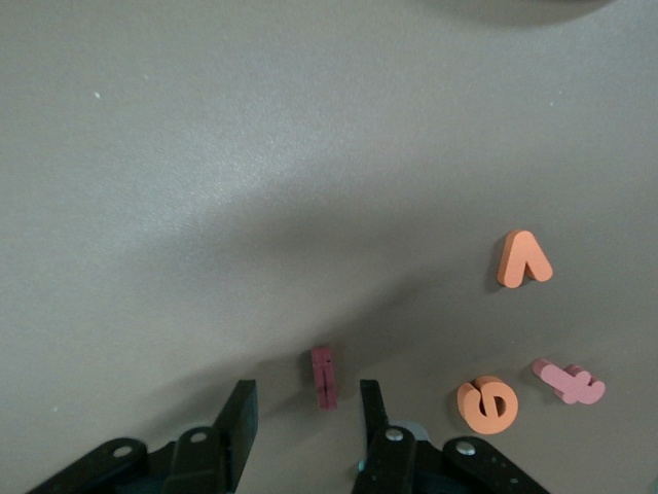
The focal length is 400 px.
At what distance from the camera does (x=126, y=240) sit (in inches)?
6.47

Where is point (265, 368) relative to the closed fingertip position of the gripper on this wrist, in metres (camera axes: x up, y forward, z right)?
(0.010, 0.011, -0.019)

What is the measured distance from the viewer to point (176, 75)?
0.521 feet

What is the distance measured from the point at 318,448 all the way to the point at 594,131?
7.48 inches

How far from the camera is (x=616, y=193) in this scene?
18.1cm

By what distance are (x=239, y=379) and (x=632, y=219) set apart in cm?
19.4

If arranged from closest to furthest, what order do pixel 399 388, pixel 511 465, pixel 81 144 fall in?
pixel 511 465 < pixel 81 144 < pixel 399 388

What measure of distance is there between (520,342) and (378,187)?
98 millimetres

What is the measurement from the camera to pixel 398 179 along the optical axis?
0.171m

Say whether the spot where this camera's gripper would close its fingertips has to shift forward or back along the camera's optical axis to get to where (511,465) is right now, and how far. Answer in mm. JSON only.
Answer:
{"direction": "back", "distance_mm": 63}

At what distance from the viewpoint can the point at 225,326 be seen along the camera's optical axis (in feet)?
0.564

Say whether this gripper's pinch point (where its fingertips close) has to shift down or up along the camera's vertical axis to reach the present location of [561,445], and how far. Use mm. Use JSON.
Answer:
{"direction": "down", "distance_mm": 32}

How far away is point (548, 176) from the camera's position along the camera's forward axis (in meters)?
0.177

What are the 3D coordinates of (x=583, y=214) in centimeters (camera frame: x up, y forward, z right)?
(1.7, 18.1, 11.5)

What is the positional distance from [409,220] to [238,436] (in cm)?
10.8

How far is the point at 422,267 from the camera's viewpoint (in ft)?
0.579

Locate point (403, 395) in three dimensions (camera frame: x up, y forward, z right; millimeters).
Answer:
(-66, 183, 33)

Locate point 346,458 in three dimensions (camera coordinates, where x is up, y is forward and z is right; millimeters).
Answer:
(-96, 184, 7)

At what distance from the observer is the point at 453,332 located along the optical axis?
18.1 cm

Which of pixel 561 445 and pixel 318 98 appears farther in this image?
pixel 561 445

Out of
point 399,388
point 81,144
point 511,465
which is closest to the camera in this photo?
point 511,465

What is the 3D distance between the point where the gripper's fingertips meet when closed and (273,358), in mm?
24

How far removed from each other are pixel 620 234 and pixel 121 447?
0.703 feet

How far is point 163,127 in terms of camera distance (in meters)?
0.161

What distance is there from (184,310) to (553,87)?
7.36 inches

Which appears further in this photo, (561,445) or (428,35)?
(561,445)

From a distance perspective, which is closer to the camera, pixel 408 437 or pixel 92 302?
pixel 408 437
